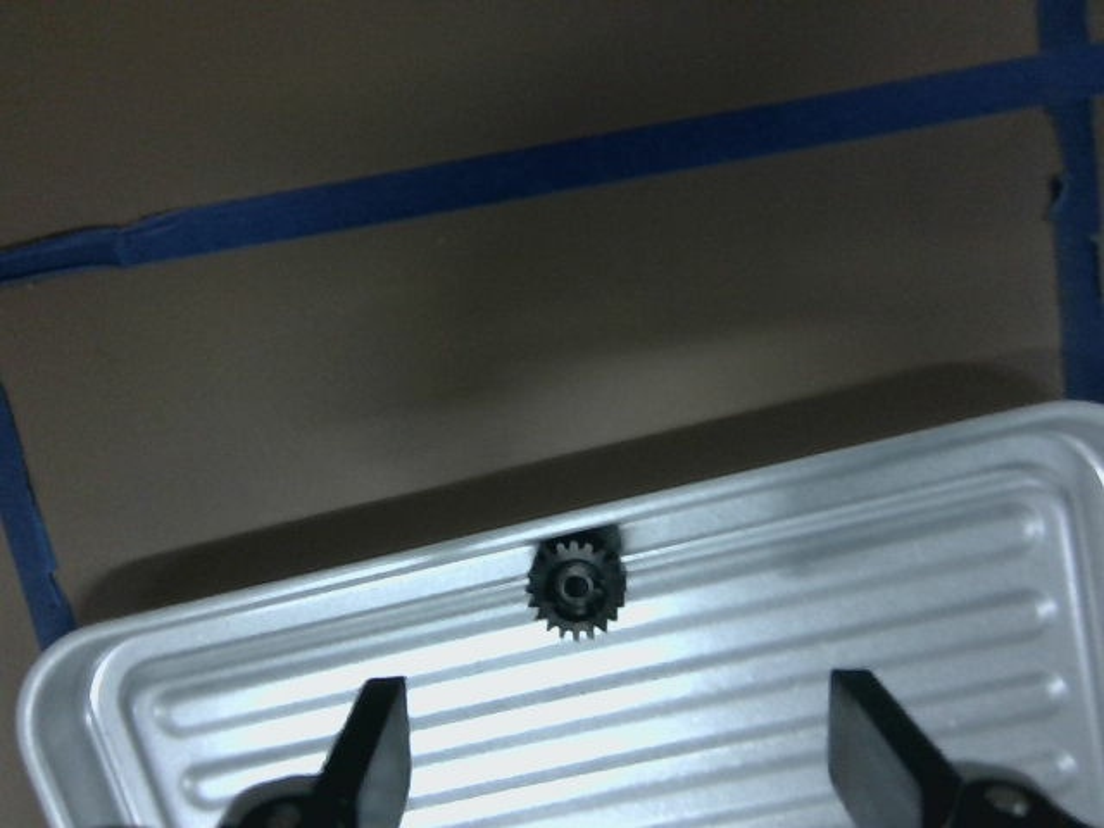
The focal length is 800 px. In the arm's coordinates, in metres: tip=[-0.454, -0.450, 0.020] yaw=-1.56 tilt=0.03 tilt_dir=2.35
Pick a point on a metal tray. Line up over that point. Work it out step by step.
Metal tray: pixel (809, 689)
Spot straight below the gripper: (609, 648)
Gap right in the picture ≈ 0.046 m
Gap up in the picture ≈ -0.009 m
Picture right, in the arm's axes = (cos(yaw), sin(yaw)) = (cos(-1.56), sin(-1.56)) = (0.011, -1.000)
Picture up, in the arm's axes = (-sin(yaw), cos(yaw)) = (1.000, 0.011)
Move = gap right × picture right + gap up × picture up = 0.046 × (0.011, -1.000) + (-0.009) × (1.000, 0.011) = (-0.008, -0.046) m
Target = tip + move = (-0.454, -0.450) + (-0.008, -0.046) = (-0.462, -0.496) m
Length of the move = √((-0.008)² + (-0.046)²) = 0.047 m
Already lined up (within 0.02 m)? 0.047 ≥ 0.02, so no
